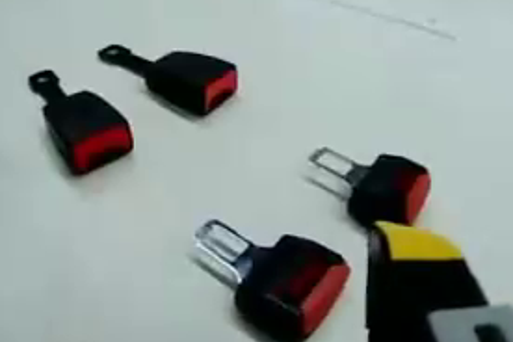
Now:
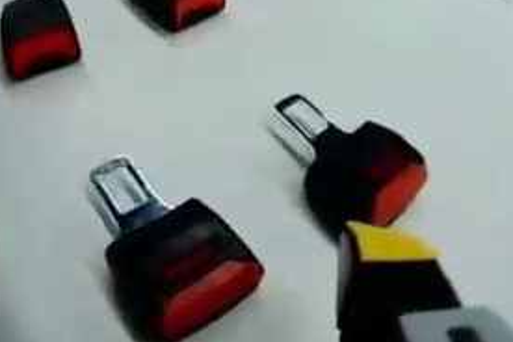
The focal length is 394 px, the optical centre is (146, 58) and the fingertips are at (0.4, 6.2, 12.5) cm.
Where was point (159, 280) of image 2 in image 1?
[288, 295]
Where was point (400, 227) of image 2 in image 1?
[426, 228]
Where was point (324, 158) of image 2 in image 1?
[356, 190]
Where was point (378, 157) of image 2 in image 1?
[398, 177]
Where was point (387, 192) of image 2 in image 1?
[410, 199]
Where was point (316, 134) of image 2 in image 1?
[346, 173]
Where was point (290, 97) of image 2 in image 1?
[319, 150]
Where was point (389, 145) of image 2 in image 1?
[401, 168]
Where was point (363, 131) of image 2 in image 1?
[378, 162]
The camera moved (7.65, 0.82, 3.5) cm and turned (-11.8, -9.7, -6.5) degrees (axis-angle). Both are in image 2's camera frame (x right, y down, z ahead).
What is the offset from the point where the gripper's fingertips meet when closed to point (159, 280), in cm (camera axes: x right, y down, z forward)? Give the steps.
Match in image 1: (288, 295)
Lens distortion: too large to triangulate
Depth by eye ≈ 11.8 cm
Right of the camera ≈ 0.5 cm
Down from the camera ≈ 7.5 cm
From the fingertips = (right, down, depth) - fingertips = (0.5, 7.5, 11.8) - (0.4, 6.2, 12.5) = (0.1, 1.3, -0.7) cm
Would closing now pinch that exact spot? maybe
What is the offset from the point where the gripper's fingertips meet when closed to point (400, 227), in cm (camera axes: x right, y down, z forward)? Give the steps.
Match in image 1: (426, 228)
Lens distortion: too large to triangulate
Depth by eye ≈ 14.5 cm
Right of the camera ≈ 12.0 cm
Down from the camera ≈ 8.0 cm
From the fingertips = (right, down, depth) - fingertips = (12.0, 8.0, 14.5) - (0.4, 6.2, 12.5) = (11.6, 1.8, 2.0) cm
Would closing now pinch that exact spot? no
